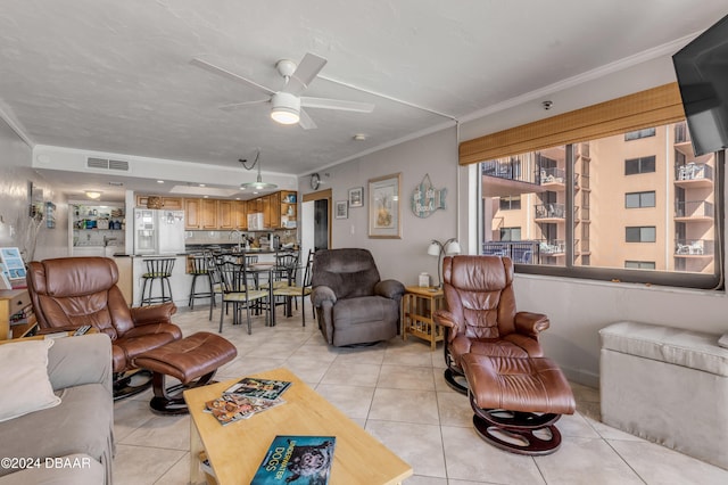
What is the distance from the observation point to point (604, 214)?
275 centimetres

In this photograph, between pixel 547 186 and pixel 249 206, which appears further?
pixel 249 206

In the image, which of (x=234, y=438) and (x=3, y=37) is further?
(x=3, y=37)

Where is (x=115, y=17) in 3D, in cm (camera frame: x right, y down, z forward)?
(-140, -126, 186)

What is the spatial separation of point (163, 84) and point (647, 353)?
3852mm

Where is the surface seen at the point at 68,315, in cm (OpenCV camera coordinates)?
(-222, 55, 249)

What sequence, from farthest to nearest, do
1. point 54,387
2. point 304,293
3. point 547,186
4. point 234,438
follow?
1. point 304,293
2. point 547,186
3. point 54,387
4. point 234,438

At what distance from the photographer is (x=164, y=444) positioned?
1.91m

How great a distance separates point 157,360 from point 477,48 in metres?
2.93

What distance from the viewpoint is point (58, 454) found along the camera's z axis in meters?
1.15

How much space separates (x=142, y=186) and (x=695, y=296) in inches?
279

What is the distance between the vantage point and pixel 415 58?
2.32 metres

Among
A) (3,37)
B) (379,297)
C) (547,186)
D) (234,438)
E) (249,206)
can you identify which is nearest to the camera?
(234,438)

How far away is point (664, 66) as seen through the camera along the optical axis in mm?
2221

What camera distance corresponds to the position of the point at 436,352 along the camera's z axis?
132 inches

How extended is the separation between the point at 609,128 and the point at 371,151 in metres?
2.87

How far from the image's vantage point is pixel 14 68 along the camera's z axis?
7.88ft

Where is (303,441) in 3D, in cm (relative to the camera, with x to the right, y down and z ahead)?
(-23, 75, 124)

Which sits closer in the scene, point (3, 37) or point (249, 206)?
point (3, 37)

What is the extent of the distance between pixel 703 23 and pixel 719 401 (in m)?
2.15

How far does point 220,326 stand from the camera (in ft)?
13.8

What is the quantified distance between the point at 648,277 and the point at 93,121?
5.23 meters

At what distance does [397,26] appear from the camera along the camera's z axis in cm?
197
